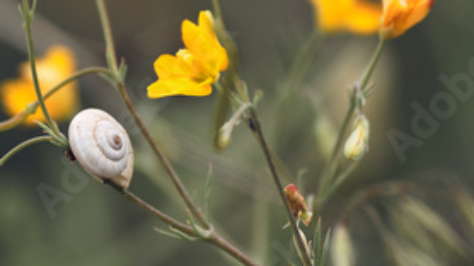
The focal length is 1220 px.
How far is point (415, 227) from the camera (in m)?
0.215
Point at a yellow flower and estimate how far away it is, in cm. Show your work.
Pixel: (191, 62)
Endpoints: (156, 98), (213, 21)
Span in pixels = sqrt((213 - 156)^2 + (98 - 21)^2) = 96 px
Real span ≈ 1.4 cm
Depth = focal length * real span / span in pixels = 1220 * 1.4 / 96 = 17.8 cm
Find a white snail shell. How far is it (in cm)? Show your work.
Pixel: (101, 147)
Endpoints: (79, 113), (128, 186)
Span in pixels = sqrt((128 - 79)^2 + (186 - 113)^2) = 88 px
Real span ≈ 1.2 cm
Depth = focal length * real span / span in pixels = 1220 * 1.2 / 88 = 16.6 cm
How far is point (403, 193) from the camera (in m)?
0.213
